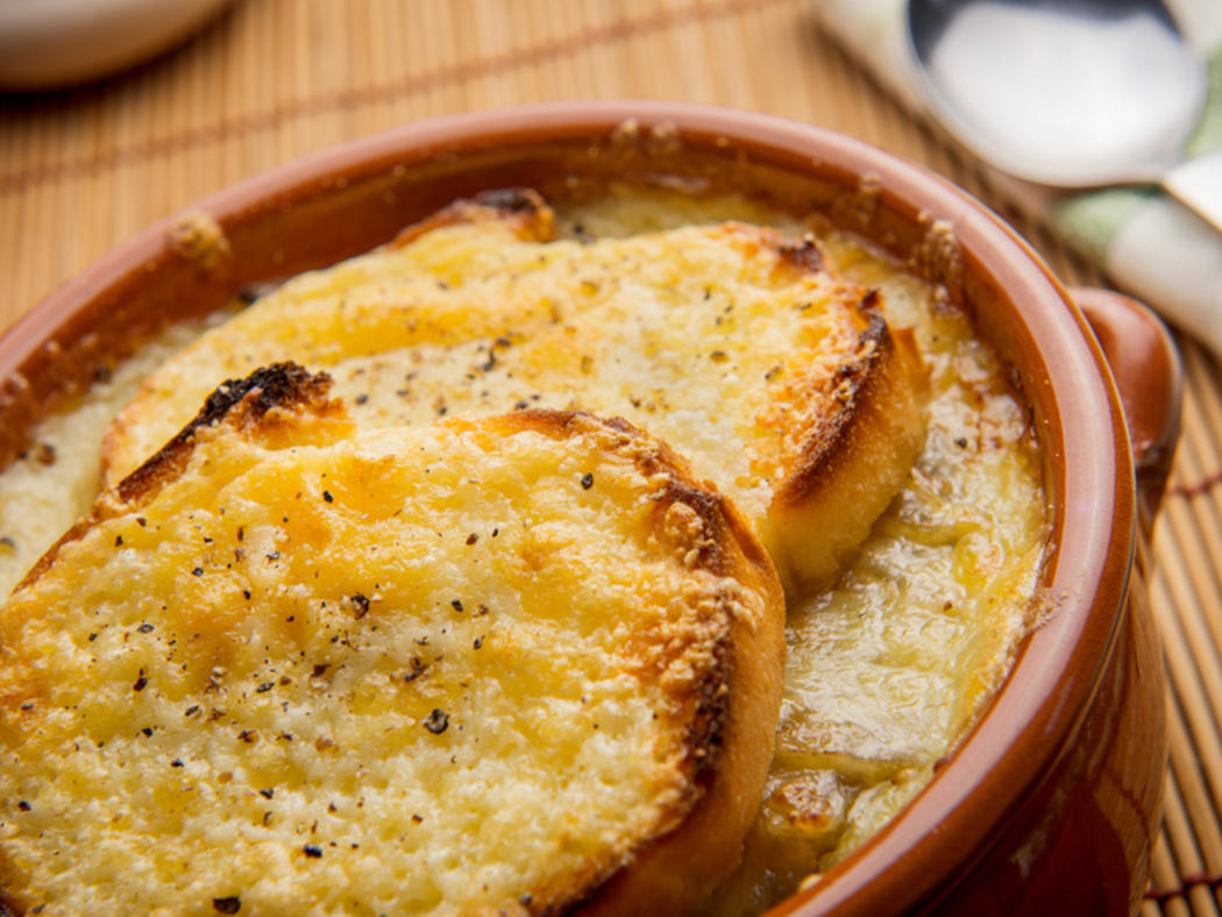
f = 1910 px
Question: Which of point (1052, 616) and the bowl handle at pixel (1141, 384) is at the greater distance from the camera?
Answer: The bowl handle at pixel (1141, 384) is deeper.

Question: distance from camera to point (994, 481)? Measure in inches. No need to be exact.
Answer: About 8 inches from the camera.

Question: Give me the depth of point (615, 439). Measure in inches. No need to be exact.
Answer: Somewhere near 7 inches.

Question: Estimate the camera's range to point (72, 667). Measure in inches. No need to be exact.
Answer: I'd estimate 7 inches.

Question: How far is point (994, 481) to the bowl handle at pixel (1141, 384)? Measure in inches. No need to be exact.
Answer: approx 1 inch

